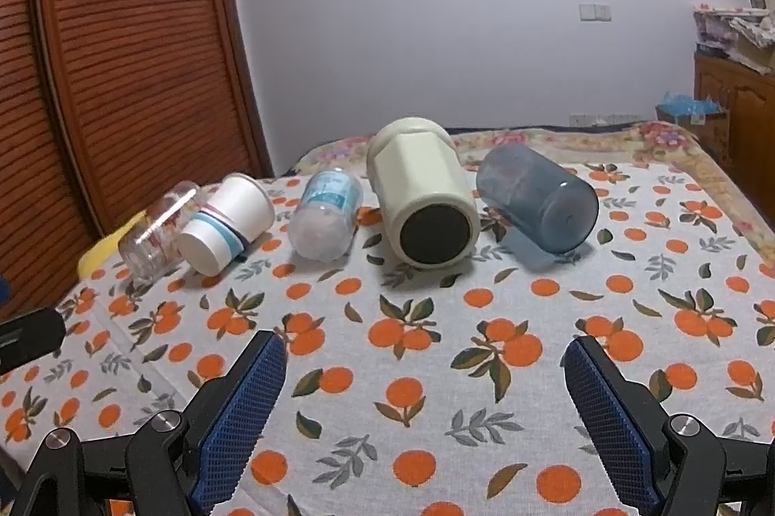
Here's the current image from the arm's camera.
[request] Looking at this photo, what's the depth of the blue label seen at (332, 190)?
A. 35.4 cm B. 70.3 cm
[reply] A
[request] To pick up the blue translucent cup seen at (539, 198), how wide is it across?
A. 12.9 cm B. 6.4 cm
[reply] B
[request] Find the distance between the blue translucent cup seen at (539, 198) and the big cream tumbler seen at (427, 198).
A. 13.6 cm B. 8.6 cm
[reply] B
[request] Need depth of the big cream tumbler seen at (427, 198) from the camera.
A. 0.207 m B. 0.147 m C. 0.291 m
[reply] C
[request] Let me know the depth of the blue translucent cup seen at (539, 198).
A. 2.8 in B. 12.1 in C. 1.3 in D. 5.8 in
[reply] B
